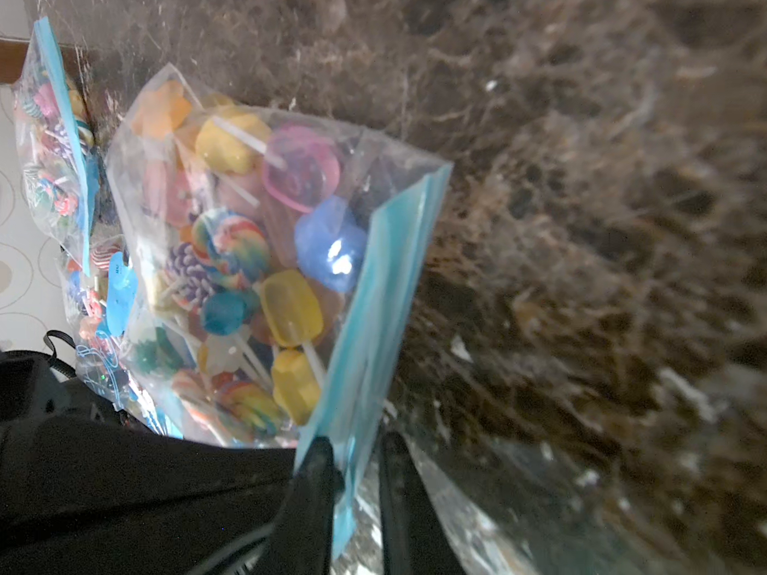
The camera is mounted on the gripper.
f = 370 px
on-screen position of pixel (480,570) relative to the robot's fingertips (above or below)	below
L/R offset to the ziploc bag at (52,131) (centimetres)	23 to the left
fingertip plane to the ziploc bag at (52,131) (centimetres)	22
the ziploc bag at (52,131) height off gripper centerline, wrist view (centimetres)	4 up
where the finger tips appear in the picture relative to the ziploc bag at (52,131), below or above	below
